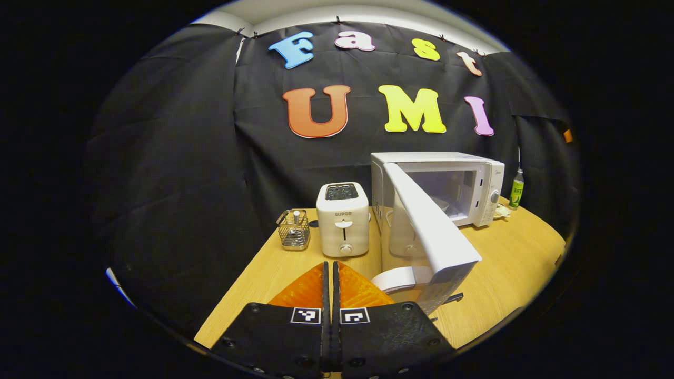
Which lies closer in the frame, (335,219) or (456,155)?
(335,219)

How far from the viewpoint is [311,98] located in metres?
0.631

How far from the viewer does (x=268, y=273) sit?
0.322 meters

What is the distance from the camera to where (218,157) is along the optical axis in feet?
1.816

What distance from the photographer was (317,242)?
45.2cm

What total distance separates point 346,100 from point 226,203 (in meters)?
0.722

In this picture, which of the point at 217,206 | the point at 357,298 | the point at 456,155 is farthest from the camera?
the point at 217,206

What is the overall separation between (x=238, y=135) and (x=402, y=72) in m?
0.869

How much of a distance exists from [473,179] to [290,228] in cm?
53.5

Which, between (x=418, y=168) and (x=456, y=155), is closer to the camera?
(x=418, y=168)

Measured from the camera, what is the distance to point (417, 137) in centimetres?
67.8

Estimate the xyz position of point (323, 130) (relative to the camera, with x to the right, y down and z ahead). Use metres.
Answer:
(-0.053, -0.293, 0.666)

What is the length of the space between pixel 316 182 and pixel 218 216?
1.496 feet

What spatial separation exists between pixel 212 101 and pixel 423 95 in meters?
0.978

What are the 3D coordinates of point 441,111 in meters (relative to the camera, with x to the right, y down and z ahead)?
(0.536, -0.464, 0.634)

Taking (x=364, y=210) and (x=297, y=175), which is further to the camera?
(x=297, y=175)

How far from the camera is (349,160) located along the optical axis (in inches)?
27.40

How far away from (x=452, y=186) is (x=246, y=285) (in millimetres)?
682

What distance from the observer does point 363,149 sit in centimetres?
68.9

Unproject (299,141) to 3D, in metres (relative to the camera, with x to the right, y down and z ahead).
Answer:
(-0.154, -0.241, 0.671)

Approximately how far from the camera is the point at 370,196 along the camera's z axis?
0.711 meters

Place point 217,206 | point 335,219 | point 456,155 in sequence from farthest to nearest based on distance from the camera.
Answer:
point 217,206 > point 456,155 > point 335,219

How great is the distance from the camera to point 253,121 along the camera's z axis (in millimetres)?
634
